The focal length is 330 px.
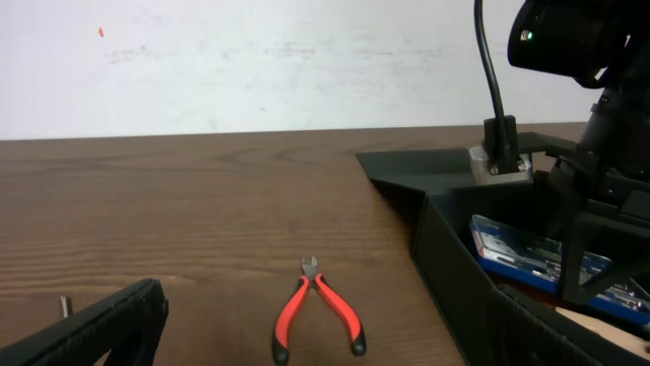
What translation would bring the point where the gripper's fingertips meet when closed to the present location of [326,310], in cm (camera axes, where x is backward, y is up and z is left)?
(-19.4, -7.8, 0.0)

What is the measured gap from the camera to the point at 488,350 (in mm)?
229

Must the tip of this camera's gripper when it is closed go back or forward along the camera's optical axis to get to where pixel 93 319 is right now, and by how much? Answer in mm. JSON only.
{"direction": "back", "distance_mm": 27}

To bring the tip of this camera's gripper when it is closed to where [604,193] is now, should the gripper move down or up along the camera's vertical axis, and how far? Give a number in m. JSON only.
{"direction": "up", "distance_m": 0.027}

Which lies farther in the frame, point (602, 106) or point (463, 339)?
point (463, 339)

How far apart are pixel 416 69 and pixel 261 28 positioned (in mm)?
281

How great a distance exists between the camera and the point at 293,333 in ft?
0.882

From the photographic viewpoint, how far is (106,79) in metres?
0.523

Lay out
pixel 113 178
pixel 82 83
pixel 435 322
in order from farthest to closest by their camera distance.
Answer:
pixel 82 83 → pixel 113 178 → pixel 435 322

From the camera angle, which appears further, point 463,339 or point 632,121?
point 463,339

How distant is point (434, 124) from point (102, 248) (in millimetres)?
587

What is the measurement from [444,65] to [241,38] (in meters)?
0.361

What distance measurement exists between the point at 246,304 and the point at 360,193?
0.716ft

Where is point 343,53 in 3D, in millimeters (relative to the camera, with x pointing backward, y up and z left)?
(-562, 222, -28)

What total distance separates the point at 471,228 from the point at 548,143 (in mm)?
103

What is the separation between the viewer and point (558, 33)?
0.766 feet

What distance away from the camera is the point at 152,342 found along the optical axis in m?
0.091

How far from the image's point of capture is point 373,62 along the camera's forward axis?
0.578 m

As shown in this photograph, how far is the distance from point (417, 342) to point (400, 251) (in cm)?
10.6

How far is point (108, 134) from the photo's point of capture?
22.38 inches

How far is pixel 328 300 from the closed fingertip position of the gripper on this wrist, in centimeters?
20.9

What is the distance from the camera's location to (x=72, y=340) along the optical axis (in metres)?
0.063

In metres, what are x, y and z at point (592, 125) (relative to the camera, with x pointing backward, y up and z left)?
(-0.235, 0.042, -0.191)

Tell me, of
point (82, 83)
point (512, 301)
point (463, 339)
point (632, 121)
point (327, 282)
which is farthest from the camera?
point (82, 83)

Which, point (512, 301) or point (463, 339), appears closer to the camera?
point (512, 301)

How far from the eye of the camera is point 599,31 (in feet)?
0.720

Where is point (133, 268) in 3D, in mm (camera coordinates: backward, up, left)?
(-321, -84, 191)
